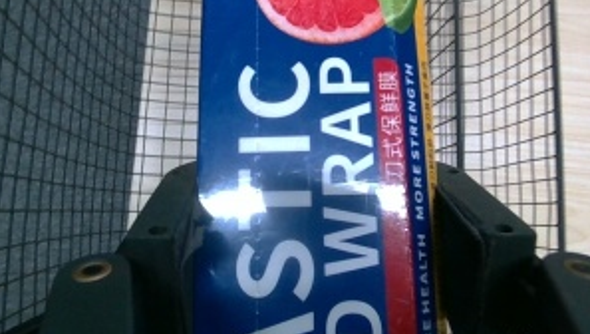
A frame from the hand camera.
**Question:** Work out how far pixel (459,215) is from pixel (153,271). In cm, please. No need to be exact.
**Answer:** 5 cm

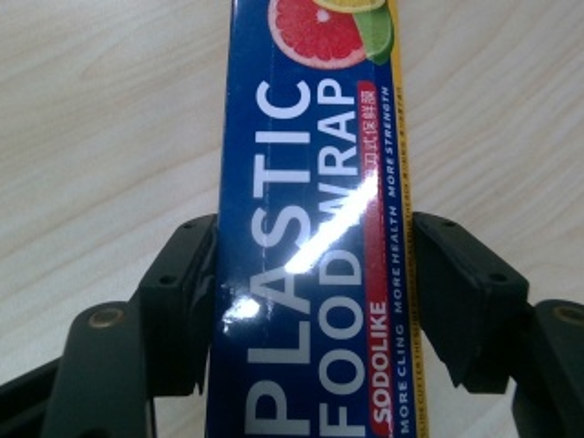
**Question:** Work out how far pixel (413,409) is from pixel (156,278). In cm, please. No need to be exact.
**Answer:** 5 cm

